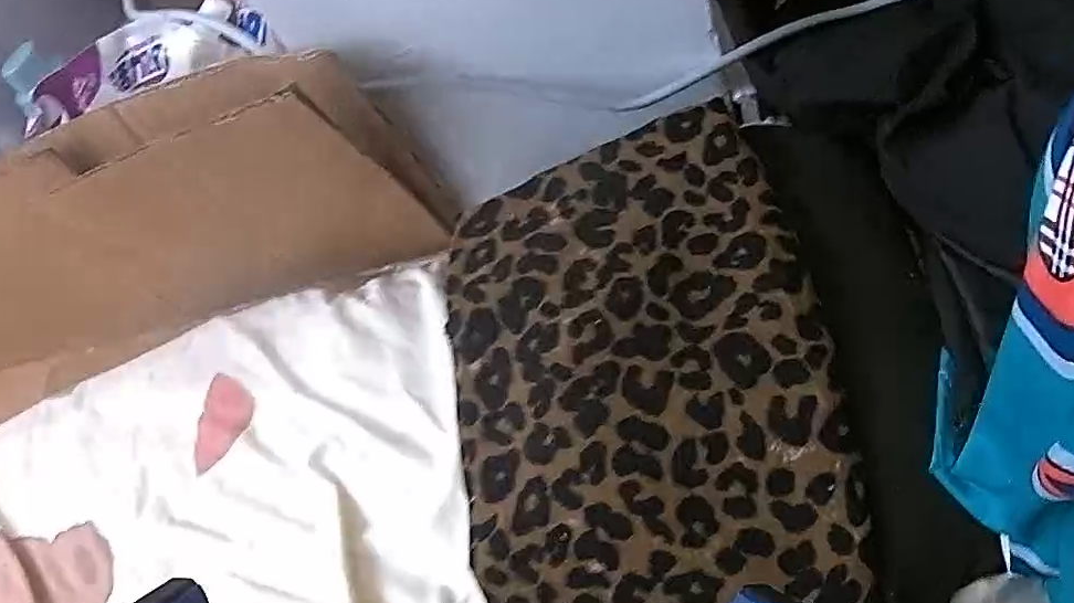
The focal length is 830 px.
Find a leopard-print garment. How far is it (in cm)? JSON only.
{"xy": [654, 432], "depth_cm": 39.0}
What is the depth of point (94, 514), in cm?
58.1
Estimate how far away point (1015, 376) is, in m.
0.272
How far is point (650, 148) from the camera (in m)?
0.445
